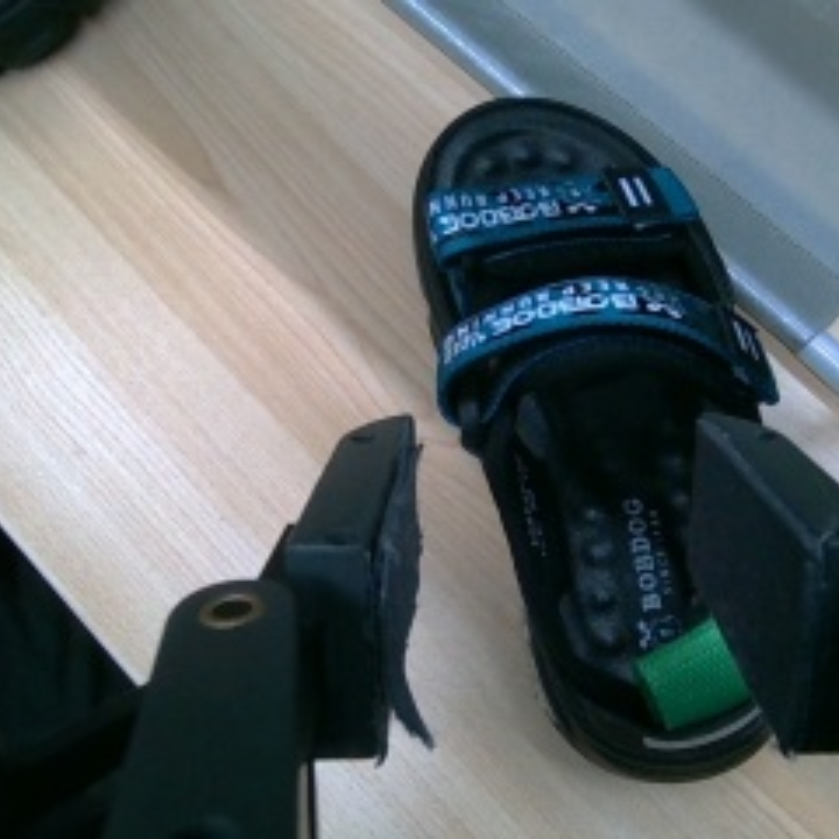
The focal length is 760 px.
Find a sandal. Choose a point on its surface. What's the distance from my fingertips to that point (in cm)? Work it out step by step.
Where the fingertips would meet: at (551, 463), depth ≈ 11.2 cm
Sandal: at (592, 340), depth ≈ 14.8 cm
Forward = object depth - fingertip depth = 14.8 - 11.2 = 3.6 cm
Right of the fingertips ≈ 1.1 cm
Down from the fingertips ≈ -2.2 cm
Total distance = √(forward² + right² + down²) = √(3.6² + 1.1² + (-2.2)²) = 4.4 cm
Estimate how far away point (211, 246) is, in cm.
24.8
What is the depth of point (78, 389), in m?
0.24
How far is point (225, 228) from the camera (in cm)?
25.0
